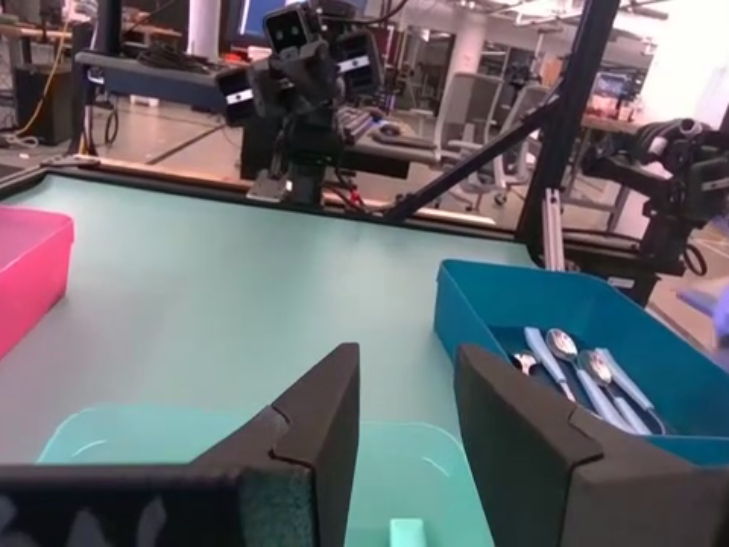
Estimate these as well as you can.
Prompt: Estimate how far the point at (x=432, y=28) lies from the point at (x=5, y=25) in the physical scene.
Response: 3.526 m

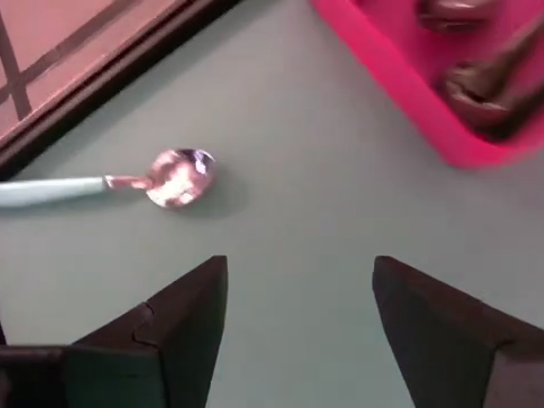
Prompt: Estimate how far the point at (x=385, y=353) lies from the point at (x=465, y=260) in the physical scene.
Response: 0.067 m

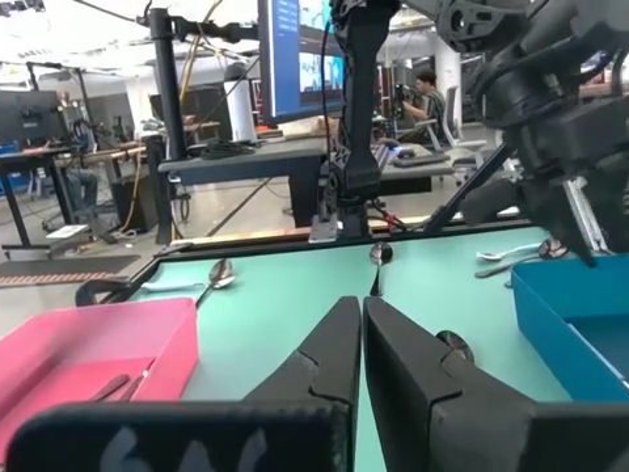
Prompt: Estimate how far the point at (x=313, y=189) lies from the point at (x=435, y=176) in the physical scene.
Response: 0.330 m

